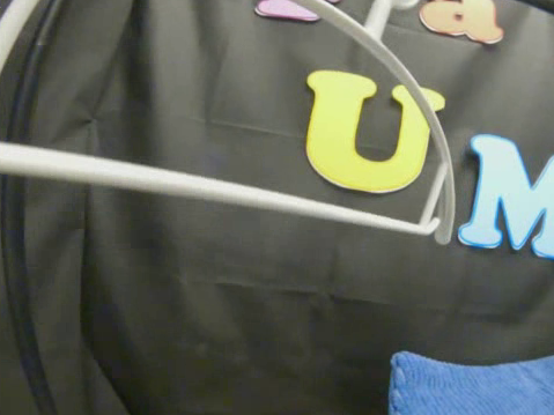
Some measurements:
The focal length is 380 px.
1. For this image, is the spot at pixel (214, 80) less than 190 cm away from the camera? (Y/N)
Y.
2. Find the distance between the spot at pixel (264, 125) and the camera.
83 cm.
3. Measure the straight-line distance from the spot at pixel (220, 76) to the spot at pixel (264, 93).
12 cm.
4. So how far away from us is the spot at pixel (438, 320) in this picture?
80 cm.
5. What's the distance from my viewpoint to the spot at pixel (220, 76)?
83 cm.
